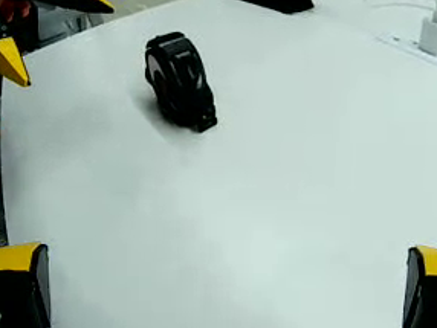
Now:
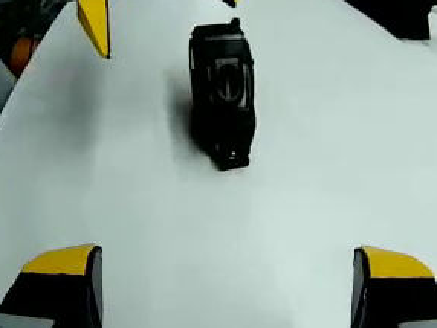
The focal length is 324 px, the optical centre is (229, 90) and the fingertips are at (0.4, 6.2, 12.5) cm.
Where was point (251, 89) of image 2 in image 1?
[202, 70]
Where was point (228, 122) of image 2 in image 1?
[195, 95]
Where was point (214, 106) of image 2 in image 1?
[184, 87]
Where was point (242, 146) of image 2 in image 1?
[209, 110]
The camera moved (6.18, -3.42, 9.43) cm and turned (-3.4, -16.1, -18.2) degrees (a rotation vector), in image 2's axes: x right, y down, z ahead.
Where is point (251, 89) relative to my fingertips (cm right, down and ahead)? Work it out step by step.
In image 1: (202, 70)
Lens distortion: small
Without the rotation = (202, 70) rotated by (3.4, 16.1, 18.2) degrees = (304, 57)
Shift in x = 304 - 251 = 53 px
Pixels from centre = 304 - 229 = 75 px
Depth = (focal length × move right - pixels from centre × move ahead) / shift = (324 × 6.18 - 75 × 9.43) / 53 = (2002.32 - 707.25) / 53 = 1295.07 / 53 = 24.4 cm
Right of the camera = (x - centre x) × depth / focal length = (251 - 229) × 24.4 / 324 = 1.7 cm
Down from the camera = (y - centre y) × depth / focal length = (89 - 90) × 24.4 / 324 = -0.1 cm
Offset = (right, down, depth) - fingertips = (1.7, -0.1, 24.4) - (0.4, 6.2, 12.5) = (1.3, -6.3, 11.9) cm
Would closing now pinch that exact spot? no
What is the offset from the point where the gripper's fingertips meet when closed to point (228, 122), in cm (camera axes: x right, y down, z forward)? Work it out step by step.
In image 1: (195, 95)
Lens distortion: small
Without the rotation = (195, 95) rotated by (3.4, 16.1, 18.2) degrees = (288, 79)
Shift in x = 288 - 228 = 60 px
Pixels from centre = 288 - 229 = 59 px
Depth = (focal length × move right - pixels from centre × move ahead) / shift = (324 × 6.18 - 59 × 9.43) / 60 = (2002.32 - 556.37) / 60 = 1445.95 / 60 = 24.1 cm
Right of the camera = (x - centre x) × depth / focal length = (228 - 229) × 24.1 / 324 = -0.1 cm
Down from the camera = (y - centre y) × depth / focal length = (122 - 90) × 24.1 / 324 = 2.4 cm
Offset = (right, down, depth) - fingertips = (-0.1, 2.4, 24.1) - (0.4, 6.2, 12.5) = (-0.5, -3.8, 11.6) cm
Would closing now pinch that exact spot? no
